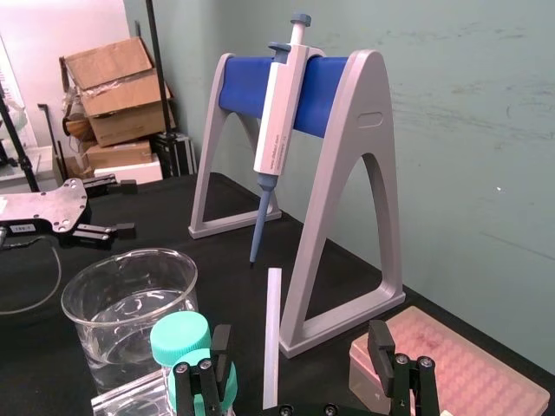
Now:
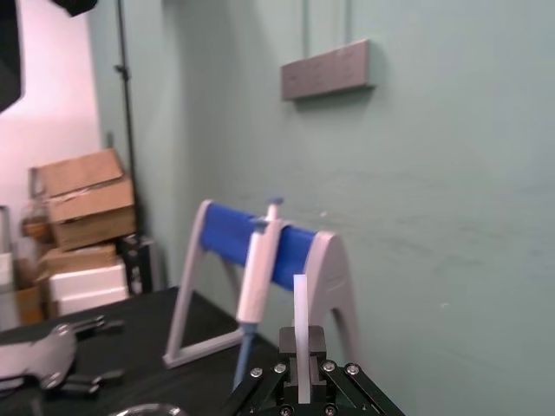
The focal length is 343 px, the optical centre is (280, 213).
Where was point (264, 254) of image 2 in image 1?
[284, 90]
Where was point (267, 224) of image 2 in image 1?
[290, 49]
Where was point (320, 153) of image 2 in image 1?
[365, 13]
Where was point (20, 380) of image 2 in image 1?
[32, 226]
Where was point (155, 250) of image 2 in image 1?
[190, 147]
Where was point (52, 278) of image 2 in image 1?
[95, 172]
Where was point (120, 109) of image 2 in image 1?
out of view
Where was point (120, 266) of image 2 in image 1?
[157, 162]
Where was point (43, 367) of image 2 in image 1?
[54, 214]
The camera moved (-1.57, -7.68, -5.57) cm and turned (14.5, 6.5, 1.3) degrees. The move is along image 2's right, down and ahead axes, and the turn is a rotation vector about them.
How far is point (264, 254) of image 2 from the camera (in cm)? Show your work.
In image 1: (284, 90)
Lens distortion: small
Without the rotation = (284, 90) rotated by (-14.5, -6.5, -1.3) degrees = (244, 182)
Disparity in y = 182 − 254 = -72 px
Pixels from centre = 182 − 213 = -31 px
Depth = (focal length × move down − pixels from centre × move ahead) / disparity = (343 × (-7.68) − (-31) × (-5.57)) / (-72) = (-2634.24 − 172.67) / (-72) = -2806.91 / (-72) = 39.0 cm
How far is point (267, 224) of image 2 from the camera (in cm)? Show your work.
In image 1: (290, 49)
Lens distortion: small
Without the rotation = (290, 49) rotated by (-14.5, -6.5, -1.3) degrees = (249, 146)
Disparity in y = 146 − 224 = -78 px
Pixels from centre = 146 − 213 = -67 px
Depth = (focal length × move down − pixels from centre × move ahead) / disparity = (343 × (-7.68) − (-67) × (-5.57)) / (-78) = (-2634.24 − 373.19) / (-78) = -3007.43 / (-78) = 38.6 cm
